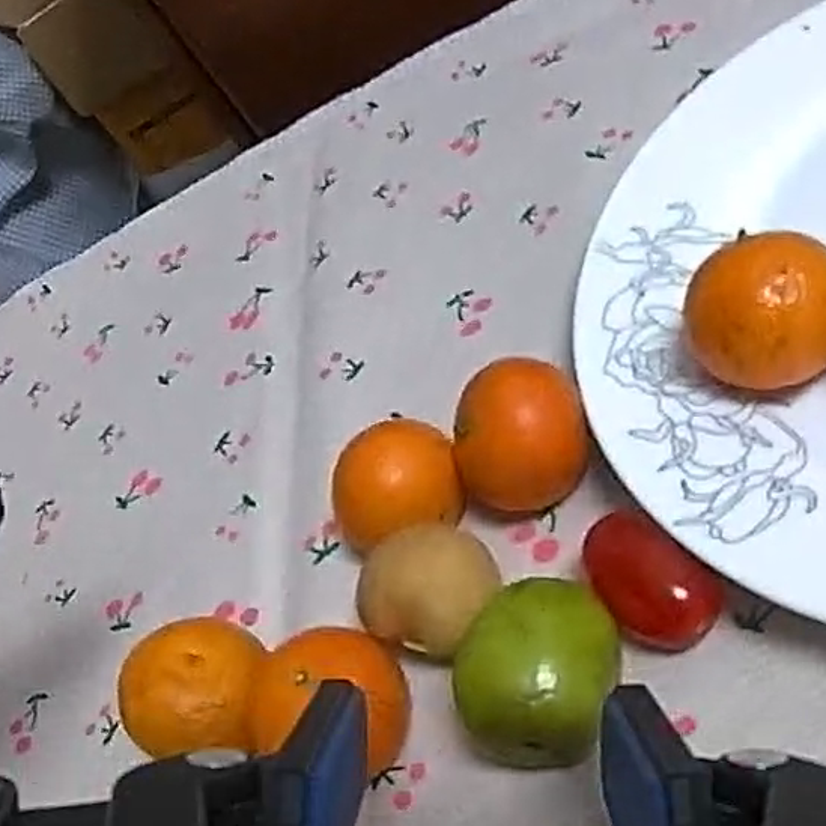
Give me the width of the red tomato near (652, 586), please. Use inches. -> 0.7 inches
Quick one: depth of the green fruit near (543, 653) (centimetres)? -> 18.4 centimetres
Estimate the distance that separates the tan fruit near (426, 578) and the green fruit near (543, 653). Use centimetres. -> 3.5 centimetres
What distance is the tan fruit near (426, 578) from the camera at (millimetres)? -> 211 millimetres
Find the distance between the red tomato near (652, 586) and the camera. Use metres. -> 0.193 metres
